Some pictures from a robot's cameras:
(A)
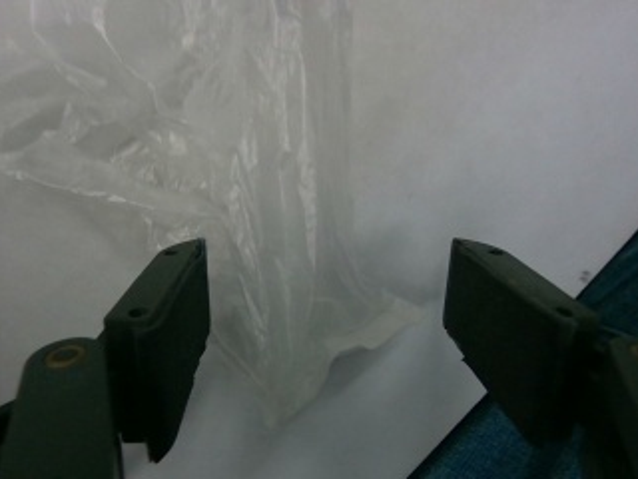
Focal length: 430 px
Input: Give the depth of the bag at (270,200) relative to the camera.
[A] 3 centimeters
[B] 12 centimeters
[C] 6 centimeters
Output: [B]
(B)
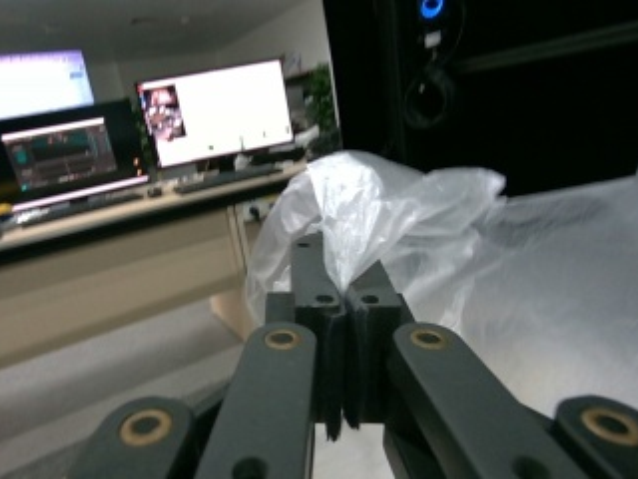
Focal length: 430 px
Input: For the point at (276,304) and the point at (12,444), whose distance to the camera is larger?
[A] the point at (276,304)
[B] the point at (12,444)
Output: [B]
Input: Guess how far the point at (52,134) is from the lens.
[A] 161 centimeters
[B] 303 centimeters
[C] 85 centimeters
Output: [A]
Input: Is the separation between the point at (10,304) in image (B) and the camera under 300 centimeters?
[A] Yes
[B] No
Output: [A]
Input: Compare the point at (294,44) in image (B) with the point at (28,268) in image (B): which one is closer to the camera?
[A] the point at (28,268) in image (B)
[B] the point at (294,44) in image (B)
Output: [A]
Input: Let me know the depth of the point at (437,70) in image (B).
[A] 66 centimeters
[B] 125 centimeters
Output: [B]
